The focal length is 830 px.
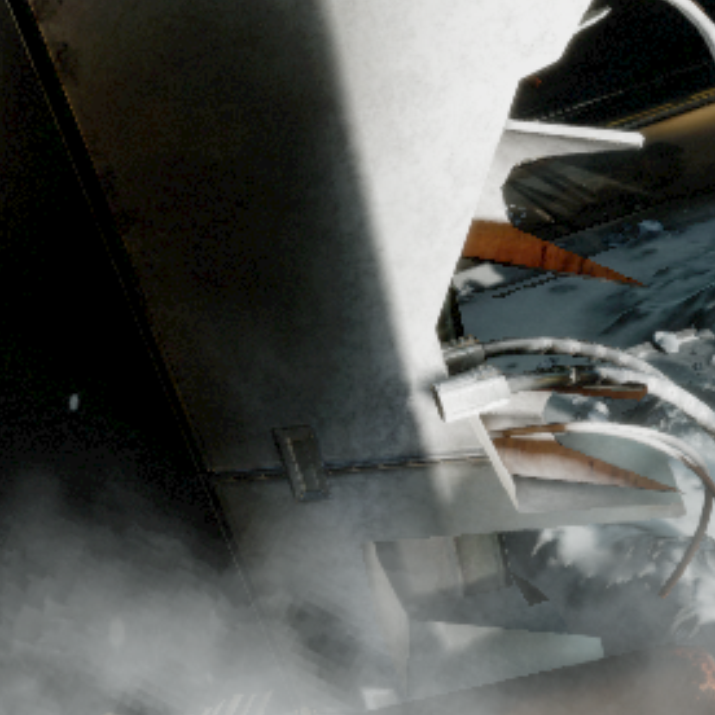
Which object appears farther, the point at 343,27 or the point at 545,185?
the point at 545,185

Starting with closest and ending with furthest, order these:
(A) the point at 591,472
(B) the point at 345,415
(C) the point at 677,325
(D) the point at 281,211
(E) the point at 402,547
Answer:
(D) the point at 281,211, (B) the point at 345,415, (A) the point at 591,472, (E) the point at 402,547, (C) the point at 677,325

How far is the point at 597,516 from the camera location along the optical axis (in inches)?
91.1

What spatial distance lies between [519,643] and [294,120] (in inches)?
78.7

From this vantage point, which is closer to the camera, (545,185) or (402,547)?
(402,547)

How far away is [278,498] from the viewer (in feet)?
7.80

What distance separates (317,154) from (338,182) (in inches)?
3.1

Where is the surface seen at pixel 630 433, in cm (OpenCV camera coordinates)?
(69, 19, 233)

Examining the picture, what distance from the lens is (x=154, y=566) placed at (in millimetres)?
2912

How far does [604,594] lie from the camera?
3.05m

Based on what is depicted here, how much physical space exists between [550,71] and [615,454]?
735 cm

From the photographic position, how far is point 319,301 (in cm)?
199

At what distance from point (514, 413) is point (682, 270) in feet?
10.4

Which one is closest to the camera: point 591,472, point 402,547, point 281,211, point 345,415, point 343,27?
point 343,27

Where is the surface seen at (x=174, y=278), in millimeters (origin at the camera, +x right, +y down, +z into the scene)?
(-456, -198, 1978)

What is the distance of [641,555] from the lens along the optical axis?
303cm

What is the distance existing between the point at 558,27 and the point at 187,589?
7.37 feet

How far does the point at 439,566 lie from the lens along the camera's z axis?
3141 millimetres

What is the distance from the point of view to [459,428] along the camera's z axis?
2.18m

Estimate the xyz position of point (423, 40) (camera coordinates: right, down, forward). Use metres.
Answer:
(0.12, -0.63, 1.63)

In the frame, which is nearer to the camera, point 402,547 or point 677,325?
point 402,547

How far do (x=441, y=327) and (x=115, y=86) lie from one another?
4.21 ft

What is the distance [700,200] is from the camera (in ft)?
20.3
